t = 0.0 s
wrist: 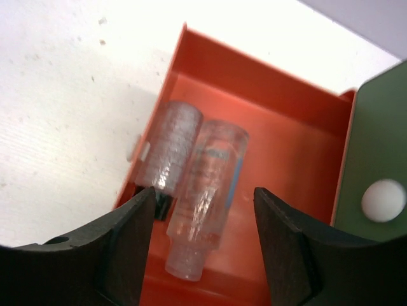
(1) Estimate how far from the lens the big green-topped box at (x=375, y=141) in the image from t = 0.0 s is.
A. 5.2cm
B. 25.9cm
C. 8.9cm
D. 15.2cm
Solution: D. 15.2cm
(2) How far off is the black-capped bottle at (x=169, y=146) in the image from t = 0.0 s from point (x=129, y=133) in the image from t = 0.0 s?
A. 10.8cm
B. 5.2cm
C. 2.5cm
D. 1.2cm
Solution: A. 10.8cm
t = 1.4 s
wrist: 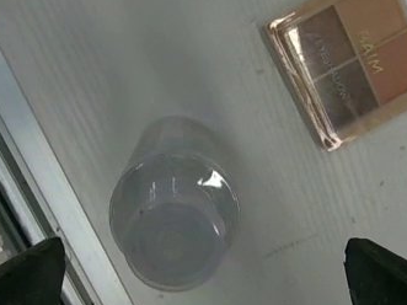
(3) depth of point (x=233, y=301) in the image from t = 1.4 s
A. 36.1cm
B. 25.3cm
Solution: B. 25.3cm
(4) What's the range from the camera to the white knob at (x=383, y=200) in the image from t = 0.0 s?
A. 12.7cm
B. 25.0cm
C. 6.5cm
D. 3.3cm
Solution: A. 12.7cm
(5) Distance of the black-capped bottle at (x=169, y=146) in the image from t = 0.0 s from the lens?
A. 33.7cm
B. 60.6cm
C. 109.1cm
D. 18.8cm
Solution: D. 18.8cm
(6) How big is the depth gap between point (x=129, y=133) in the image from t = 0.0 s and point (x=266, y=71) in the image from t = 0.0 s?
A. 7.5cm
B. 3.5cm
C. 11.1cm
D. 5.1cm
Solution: A. 7.5cm
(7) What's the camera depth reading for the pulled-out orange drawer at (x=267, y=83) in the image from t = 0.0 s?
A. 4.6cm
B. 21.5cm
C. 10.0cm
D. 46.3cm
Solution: B. 21.5cm
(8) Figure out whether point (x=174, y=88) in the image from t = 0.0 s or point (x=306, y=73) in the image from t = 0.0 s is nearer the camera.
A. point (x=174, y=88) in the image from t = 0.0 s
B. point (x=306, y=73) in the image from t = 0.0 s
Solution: A. point (x=174, y=88) in the image from t = 0.0 s
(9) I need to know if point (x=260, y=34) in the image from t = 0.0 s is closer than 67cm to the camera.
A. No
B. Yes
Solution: B. Yes
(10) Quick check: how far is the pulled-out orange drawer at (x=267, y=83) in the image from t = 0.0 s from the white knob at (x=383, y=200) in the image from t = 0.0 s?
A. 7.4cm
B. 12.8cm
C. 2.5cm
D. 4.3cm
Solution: B. 12.8cm
